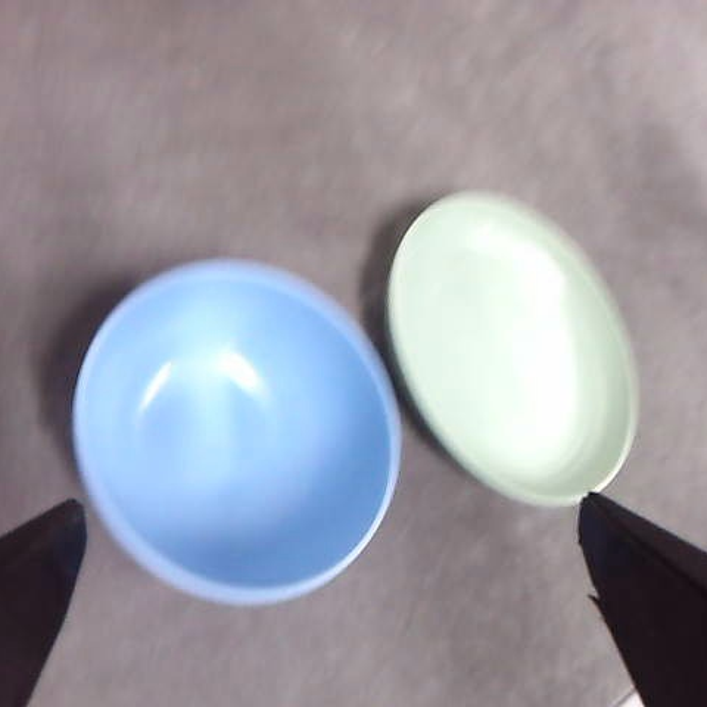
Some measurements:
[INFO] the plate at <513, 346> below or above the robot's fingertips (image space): above
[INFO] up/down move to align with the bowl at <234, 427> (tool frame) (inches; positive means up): -2.8
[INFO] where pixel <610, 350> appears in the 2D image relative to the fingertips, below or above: above
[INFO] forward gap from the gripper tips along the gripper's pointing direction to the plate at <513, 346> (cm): 30.0
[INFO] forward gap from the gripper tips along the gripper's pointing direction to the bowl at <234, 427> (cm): 17.6
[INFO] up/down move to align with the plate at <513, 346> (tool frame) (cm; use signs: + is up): -7.5
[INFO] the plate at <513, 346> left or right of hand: right
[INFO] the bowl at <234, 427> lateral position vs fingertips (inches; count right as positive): -1.9
